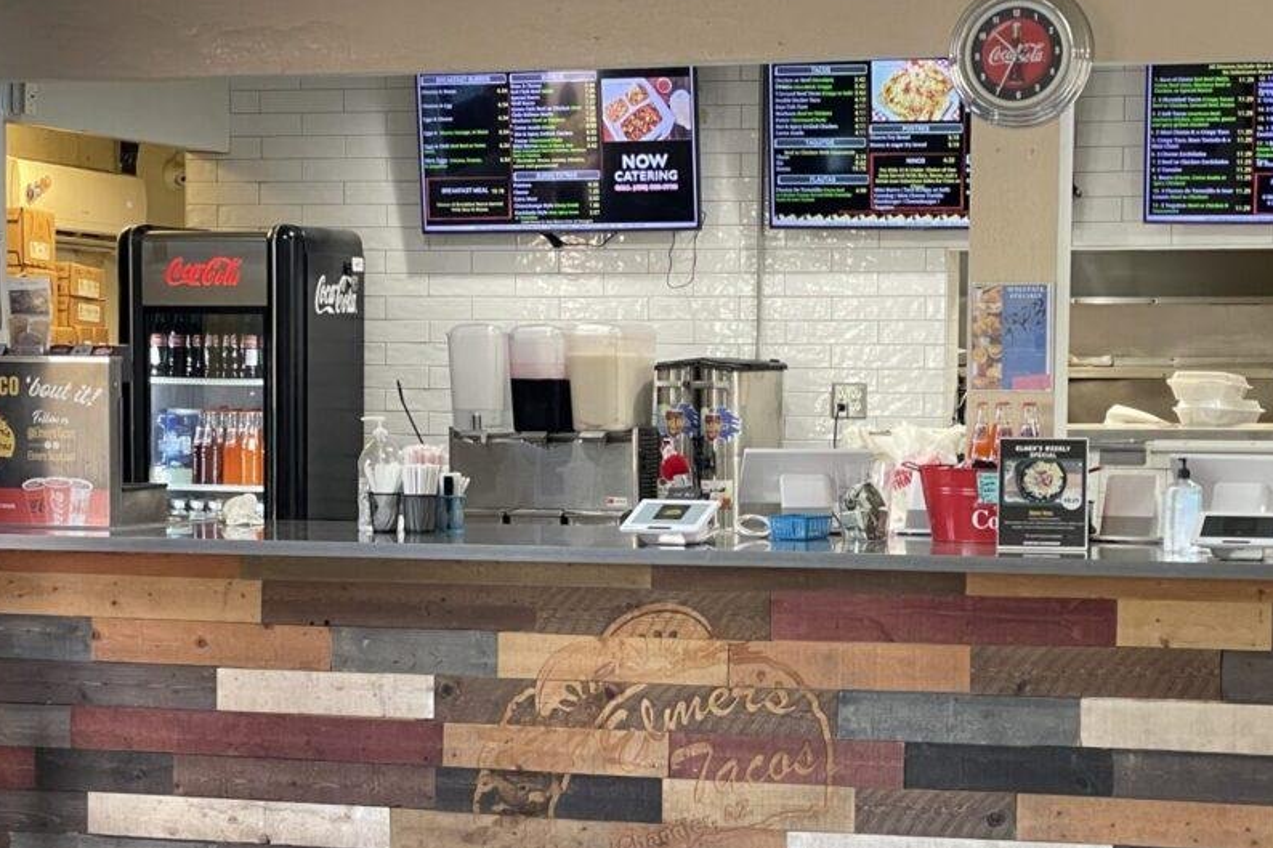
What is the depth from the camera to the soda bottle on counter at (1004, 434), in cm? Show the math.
Opposite edges: (1000, 400), (998, 464)
Physical size across the line of sight ≈ 17.9 cm
Apparent size = sqrt((1000 - 998)^2 + (464 - 400)^2) = 64 px
Focal length ≈ 2270 px
Distance from the camera = focal length * physical size / apparent size = 2270 * 17.9 / 64 = 634.9 cm
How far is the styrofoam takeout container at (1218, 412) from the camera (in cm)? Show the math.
Opposite edges: (1176, 417), (1263, 411)
Physical size across the line of sight ≈ 33.6 cm
Apparent size = sqrt((1263 - 1176)^2 + (417 - 411)^2) = 87 px
Distance from the camera = focal length * physical size / apparent size = 2270 * 33.6 / 87 = 876.7 cm
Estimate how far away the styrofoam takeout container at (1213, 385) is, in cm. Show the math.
Opposite edges: (1168, 387), (1250, 387)
Physical size across the line of sight ≈ 31.2 cm
Apparent size = 1250 - 1168 = 82 px
Distance from the camera = focal length * physical size / apparent size = 2270 * 31.2 / 82 = 863.7 cm
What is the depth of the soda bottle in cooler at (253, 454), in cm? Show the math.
Opposite edges: (248, 411), (253, 487)
Physical size across the line of sight ≈ 28.0 cm
Apparent size = sqrt((253 - 248)^2 + (487 - 411)^2) = 76 px
Distance from the camera = focal length * physical size / apparent size = 2270 * 28.0 / 76 = 836.3 cm
